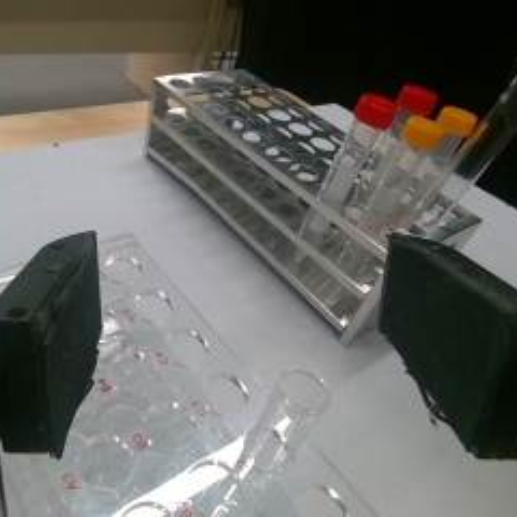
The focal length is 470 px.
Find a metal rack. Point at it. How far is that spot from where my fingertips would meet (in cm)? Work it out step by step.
Where the fingertips would meet: at (235, 267), depth: about 11.2 cm
Metal rack: at (235, 136), depth: about 32.3 cm
Forward = object depth - fingertip depth = 32.3 - 11.2 = 21.1 cm
Right of the fingertips: about 1.9 cm
Down from the fingertips: about -8.6 cm
Straight-line distance = sqrt(forward^2 + right^2 + down^2) = sqrt(21.1^2 + 1.9^2 + (-8.6)^2) = 22.9 cm
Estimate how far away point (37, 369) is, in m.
0.070
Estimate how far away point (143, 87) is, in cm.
225.6
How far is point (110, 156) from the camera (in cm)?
41.4
